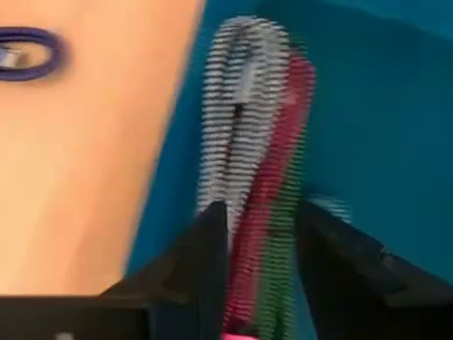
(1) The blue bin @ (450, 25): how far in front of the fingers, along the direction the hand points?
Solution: 9.2 centimeters or so.
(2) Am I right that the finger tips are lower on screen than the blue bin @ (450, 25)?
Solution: Yes.
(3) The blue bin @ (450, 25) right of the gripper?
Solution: Yes
